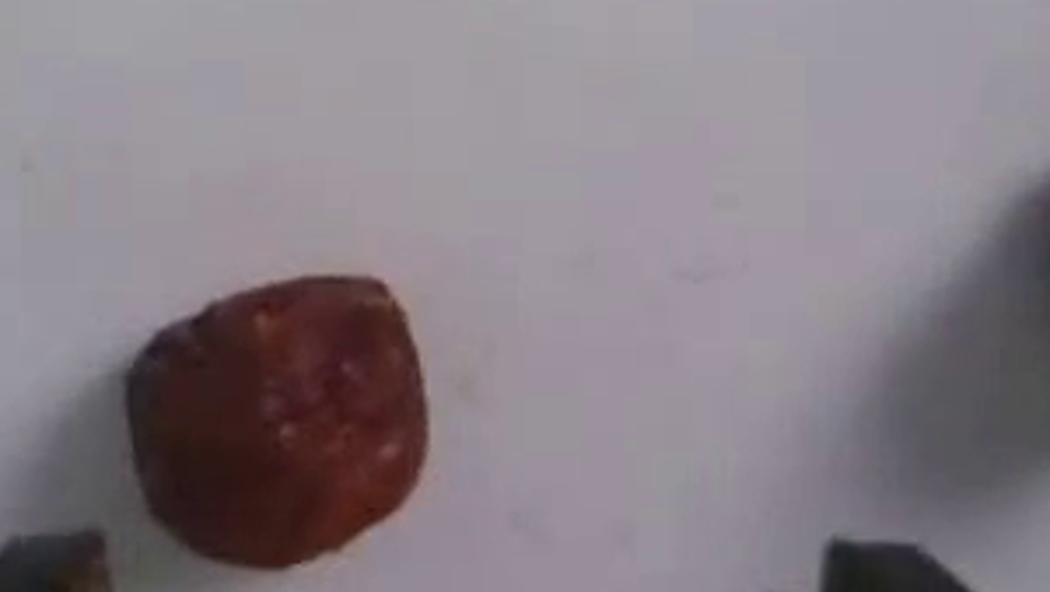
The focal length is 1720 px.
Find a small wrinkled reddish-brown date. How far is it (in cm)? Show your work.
Location: (278, 415)
Edges: (134, 461), (422, 389)
Span in the image = sqrt((422 - 134)**2 + (461 - 389)**2) = 297 px
Real span ~ 2.6 cm
Depth = focal length * real span / span in the image = 1720 * 2.6 / 297 = 15.1 cm
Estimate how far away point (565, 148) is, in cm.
15.7
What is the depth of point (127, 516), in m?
0.163
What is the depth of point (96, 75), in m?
0.153
